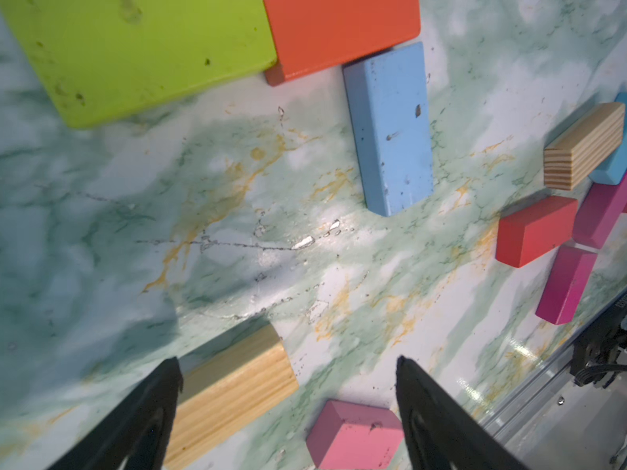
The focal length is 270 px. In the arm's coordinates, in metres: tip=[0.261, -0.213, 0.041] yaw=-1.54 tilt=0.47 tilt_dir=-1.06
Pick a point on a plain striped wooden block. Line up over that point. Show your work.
Plain striped wooden block: at (231, 395)
Spot straight below the gripper: (261, 336)
Gap right in the picture ≈ -0.016 m
Gap up in the picture ≈ -0.020 m
Picture right, in the arm's axes = (cos(yaw), sin(yaw)) = (cos(-1.54), sin(-1.54)) = (0.031, -1.000)
Picture up, in the arm's axes = (-sin(yaw), cos(yaw)) = (1.000, 0.031)
Move = gap right × picture right + gap up × picture up = -0.016 × (0.031, -1.000) + (-0.020) × (1.000, 0.031) = (-0.020, 0.015) m
Target = tip + move = (0.261, -0.213) + (-0.020, 0.015) = (0.241, -0.198) m
Distance to move = √((-0.020)² + 0.015²) = 0.025 m
Lined up to begin with (within 0.02 m)? 0.025 ≥ 0.02, so no
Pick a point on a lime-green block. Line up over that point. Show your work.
Lime-green block: at (136, 54)
Spot straight below the gripper: (261, 336)
Gap right in the picture ≈ -0.035 m
Gap up in the picture ≈ 0.095 m
Picture right, in the arm's axes = (cos(yaw), sin(yaw)) = (cos(-1.54), sin(-1.54)) = (0.031, -1.000)
Picture up, in the arm's axes = (-sin(yaw), cos(yaw)) = (1.000, 0.031)
Move = gap right × picture right + gap up × picture up = -0.035 × (0.031, -1.000) + 0.095 × (1.000, 0.031) = (0.094, 0.038) m
Target = tip + move = (0.261, -0.213) + (0.094, 0.038) = (0.355, -0.175) m
Distance to move = √(0.094² + 0.038²) = 0.101 m
Lined up to begin with (within 0.02 m)? 0.101 ≥ 0.02, so no
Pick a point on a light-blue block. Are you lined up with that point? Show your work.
Light-blue block: at (392, 132)
Spot straight below the gripper: (261, 336)
Gap right in the picture ≈ 0.053 m
Gap up in the picture ≈ 0.078 m
Picture right, in the arm's axes = (cos(yaw), sin(yaw)) = (cos(-1.54), sin(-1.54)) = (0.031, -1.000)
Picture up, in the arm's axes = (-sin(yaw), cos(yaw)) = (1.000, 0.031)
Move = gap right × picture right + gap up × picture up = 0.053 × (0.031, -1.000) + 0.078 × (1.000, 0.031) = (0.080, -0.051) m
Target = tip + move = (0.261, -0.213) + (0.080, -0.051) = (0.341, -0.264) m
Distance to move = √(0.080² + (-0.051)²) = 0.095 m
Lined up (within 0.02 m)? 0.095 ≥ 0.02, so no
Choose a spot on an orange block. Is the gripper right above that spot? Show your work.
Orange block: at (338, 33)
Spot straight below the gripper: (261, 336)
Gap right in the picture ≈ 0.025 m
Gap up in the picture ≈ 0.107 m
Picture right, in the arm's axes = (cos(yaw), sin(yaw)) = (cos(-1.54), sin(-1.54)) = (0.031, -1.000)
Picture up, in the arm's axes = (-sin(yaw), cos(yaw)) = (1.000, 0.031)
Move = gap right × picture right + gap up × picture up = 0.025 × (0.031, -1.000) + 0.107 × (1.000, 0.031) = (0.108, -0.022) m
Target = tip + move = (0.261, -0.213) + (0.108, -0.022) = (0.369, -0.235) m
Distance to move = √(0.108² + (-0.022)²) = 0.110 m
Lined up (within 0.02 m)? 0.110 ≥ 0.02, so no
